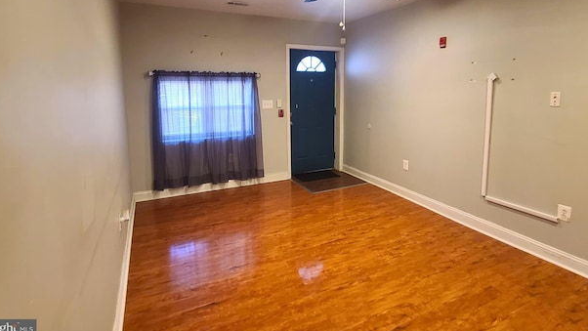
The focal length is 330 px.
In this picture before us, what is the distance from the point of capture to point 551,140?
284 cm

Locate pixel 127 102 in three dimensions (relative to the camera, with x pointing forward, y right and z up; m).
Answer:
(4.29, -2.14, 0.82)

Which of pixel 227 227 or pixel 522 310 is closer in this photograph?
pixel 522 310

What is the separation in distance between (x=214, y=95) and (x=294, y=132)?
5.06ft

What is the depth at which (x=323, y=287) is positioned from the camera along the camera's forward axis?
8.24 ft

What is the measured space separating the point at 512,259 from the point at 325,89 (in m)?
3.73

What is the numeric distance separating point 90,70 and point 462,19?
3.52 metres

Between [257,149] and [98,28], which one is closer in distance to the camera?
[98,28]

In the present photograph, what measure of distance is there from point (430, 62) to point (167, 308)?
3696 mm

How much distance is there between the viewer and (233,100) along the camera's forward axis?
15.7 ft

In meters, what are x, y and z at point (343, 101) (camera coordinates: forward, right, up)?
(5.71, 0.84, 1.10)

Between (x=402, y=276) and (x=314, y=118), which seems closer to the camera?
(x=402, y=276)

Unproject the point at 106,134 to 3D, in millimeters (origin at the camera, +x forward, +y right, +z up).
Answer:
(2071, -1162, 195)

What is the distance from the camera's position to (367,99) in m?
5.14

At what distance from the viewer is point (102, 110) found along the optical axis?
193 cm

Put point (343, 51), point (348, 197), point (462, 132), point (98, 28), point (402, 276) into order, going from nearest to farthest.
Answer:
point (98, 28) < point (402, 276) < point (462, 132) < point (348, 197) < point (343, 51)

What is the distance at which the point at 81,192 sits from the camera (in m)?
1.20

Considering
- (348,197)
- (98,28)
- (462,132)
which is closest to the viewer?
(98,28)

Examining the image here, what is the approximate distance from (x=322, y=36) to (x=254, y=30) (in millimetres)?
1154

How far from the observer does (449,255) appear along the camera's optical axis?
299 centimetres

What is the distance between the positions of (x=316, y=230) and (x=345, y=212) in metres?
0.66

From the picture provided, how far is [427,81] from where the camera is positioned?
4022 mm

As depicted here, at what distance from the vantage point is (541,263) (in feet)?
9.44
